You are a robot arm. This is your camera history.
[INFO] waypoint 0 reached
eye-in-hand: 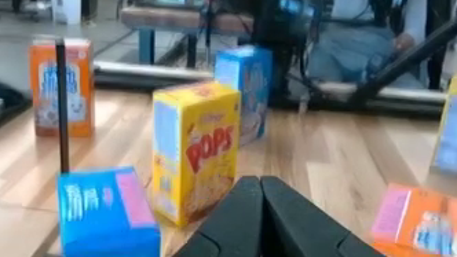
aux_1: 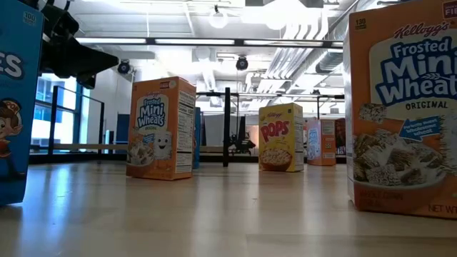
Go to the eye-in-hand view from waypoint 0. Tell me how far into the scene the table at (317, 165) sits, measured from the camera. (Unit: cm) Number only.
55.9
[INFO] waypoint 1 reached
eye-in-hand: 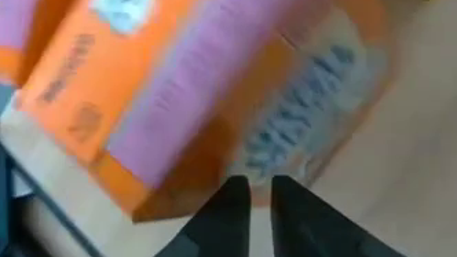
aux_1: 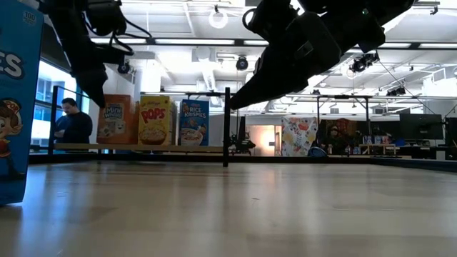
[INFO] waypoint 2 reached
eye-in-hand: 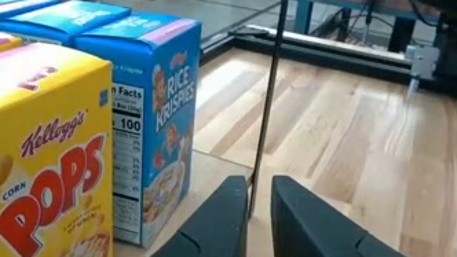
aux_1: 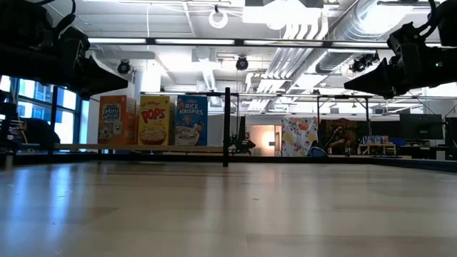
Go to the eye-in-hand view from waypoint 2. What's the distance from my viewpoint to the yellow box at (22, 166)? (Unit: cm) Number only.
16.0
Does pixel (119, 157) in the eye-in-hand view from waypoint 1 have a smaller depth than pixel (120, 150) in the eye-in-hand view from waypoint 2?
Yes
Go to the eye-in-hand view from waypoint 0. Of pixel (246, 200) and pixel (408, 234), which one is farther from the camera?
pixel (408, 234)
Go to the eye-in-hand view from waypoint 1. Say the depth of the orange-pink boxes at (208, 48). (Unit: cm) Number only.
7.6
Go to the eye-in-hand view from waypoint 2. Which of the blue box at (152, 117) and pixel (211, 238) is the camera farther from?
blue box at (152, 117)
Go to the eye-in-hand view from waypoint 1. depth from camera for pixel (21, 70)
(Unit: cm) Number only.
9.6
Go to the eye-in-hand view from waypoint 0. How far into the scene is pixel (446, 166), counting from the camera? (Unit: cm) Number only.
56.6
